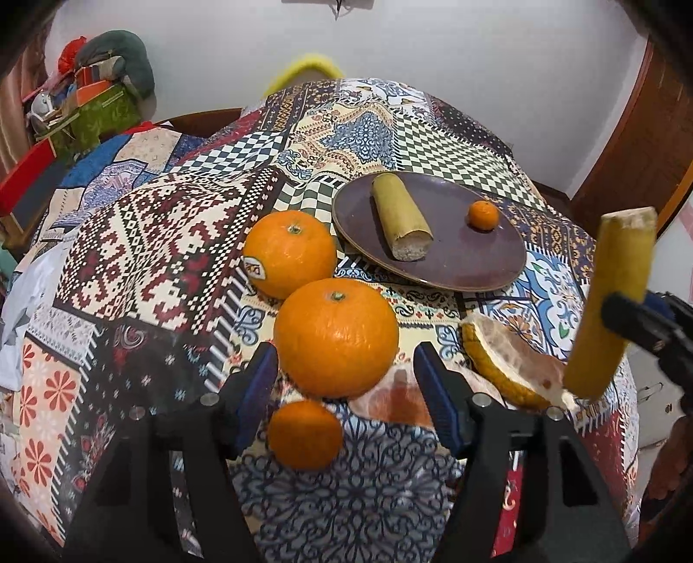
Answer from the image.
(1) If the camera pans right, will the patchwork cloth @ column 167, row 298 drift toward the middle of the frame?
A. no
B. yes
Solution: A
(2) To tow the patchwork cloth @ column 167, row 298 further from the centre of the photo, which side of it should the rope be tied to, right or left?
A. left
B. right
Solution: A
